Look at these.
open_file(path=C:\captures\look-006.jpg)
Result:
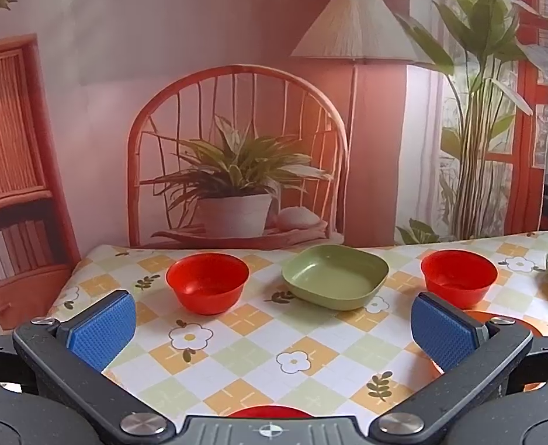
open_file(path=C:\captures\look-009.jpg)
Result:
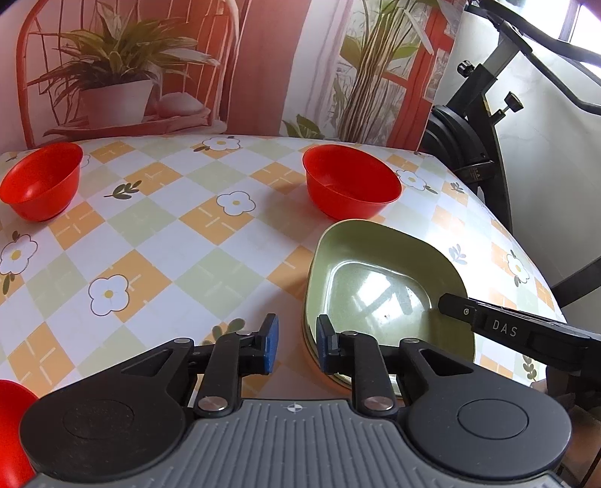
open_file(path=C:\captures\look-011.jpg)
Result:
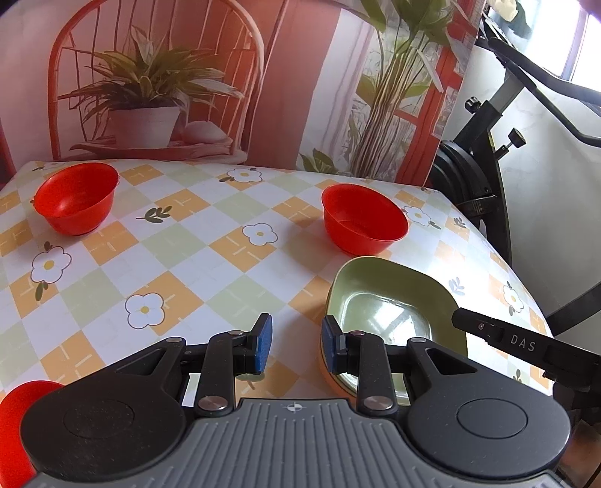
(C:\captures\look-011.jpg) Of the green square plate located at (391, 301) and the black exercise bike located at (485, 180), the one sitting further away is the black exercise bike.
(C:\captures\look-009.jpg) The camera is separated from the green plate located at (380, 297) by 215 millimetres.
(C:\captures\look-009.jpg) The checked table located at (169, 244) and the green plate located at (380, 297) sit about 194 millimetres from each other.
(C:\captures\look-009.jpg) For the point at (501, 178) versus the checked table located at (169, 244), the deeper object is the point at (501, 178).
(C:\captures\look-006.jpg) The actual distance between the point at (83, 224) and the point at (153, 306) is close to 285 millimetres.
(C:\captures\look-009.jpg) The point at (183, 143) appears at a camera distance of 376 millimetres.
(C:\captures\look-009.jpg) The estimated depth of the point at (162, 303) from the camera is 205 millimetres.
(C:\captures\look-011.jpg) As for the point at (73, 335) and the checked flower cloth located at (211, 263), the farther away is the checked flower cloth located at (211, 263).
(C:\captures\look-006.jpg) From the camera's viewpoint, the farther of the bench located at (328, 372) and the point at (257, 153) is the point at (257, 153).
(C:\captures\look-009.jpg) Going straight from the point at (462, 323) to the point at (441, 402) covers 162 millimetres.
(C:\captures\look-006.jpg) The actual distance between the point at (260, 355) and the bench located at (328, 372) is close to 88 millimetres.
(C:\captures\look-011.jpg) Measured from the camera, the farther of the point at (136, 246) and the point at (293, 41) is the point at (293, 41).
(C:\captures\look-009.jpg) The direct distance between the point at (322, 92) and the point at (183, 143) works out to 319 millimetres.
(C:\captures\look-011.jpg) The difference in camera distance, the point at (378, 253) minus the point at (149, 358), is 289 millimetres.
